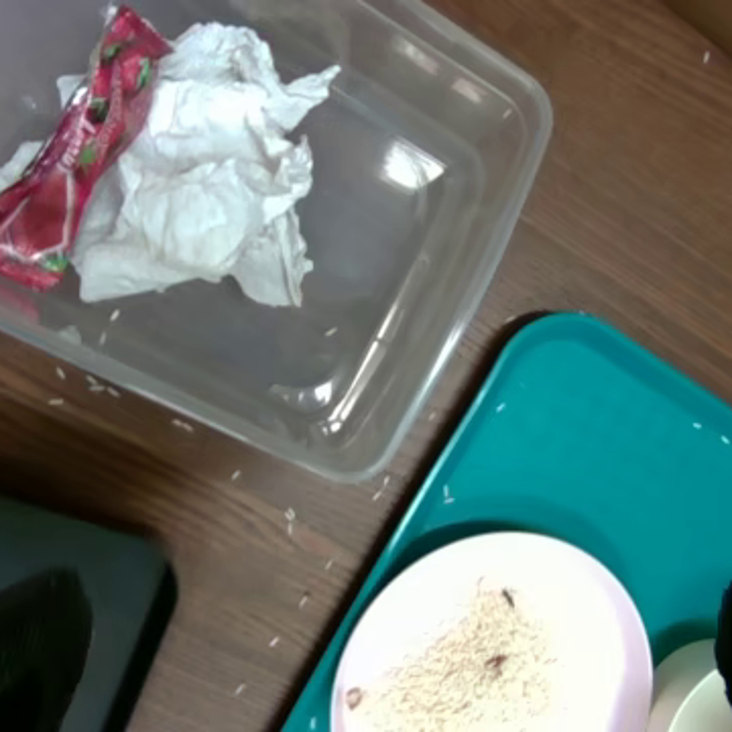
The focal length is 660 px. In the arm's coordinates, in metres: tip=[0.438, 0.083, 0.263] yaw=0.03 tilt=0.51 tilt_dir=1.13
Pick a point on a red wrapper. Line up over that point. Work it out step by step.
Red wrapper: at (13, 234)
Spot straight below the gripper: (296, 448)
Error right in the image ≈ -0.121 m
Error up in the image ≈ 0.090 m
Image right, in the arm's axes = (cos(yaw), sin(yaw)) = (cos(0.03), sin(0.03)) = (1.000, 0.030)
Image up, in the arm's axes = (-sin(yaw), cos(yaw)) = (-0.030, 1.000)
Move = error right × image right + error up × image up = -0.121 × (1.000, 0.030) + 0.090 × (-0.030, 1.000) = (-0.124, 0.086) m
Goal = tip + move = (0.438, 0.083) + (-0.124, 0.086) = (0.314, 0.169) m
Distance to move = √((-0.124)² + 0.086²) = 0.151 m
Lined up to begin with (within 0.02 m)? 0.151 ≥ 0.02, so no
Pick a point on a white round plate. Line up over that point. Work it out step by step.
White round plate: at (564, 588)
Spot straight below the gripper: (296, 448)
Error right in the image ≈ 0.161 m
Error up in the image ≈ -0.094 m
Image right, in the arm's axes = (cos(yaw), sin(yaw)) = (cos(0.03), sin(0.03)) = (1.000, 0.030)
Image up, in the arm's axes = (-sin(yaw), cos(yaw)) = (-0.030, 1.000)
Move = error right × image right + error up × image up = 0.161 × (1.000, 0.030) + (-0.094) × (-0.030, 1.000) = (0.164, -0.089) m
Goal = tip + move = (0.438, 0.083) + (0.164, -0.089) = (0.602, -0.006) m
Distance to move = √(0.164² + (-0.089)²) = 0.187 m
Lined up to begin with (within 0.02 m)? 0.187 ≥ 0.02, so no
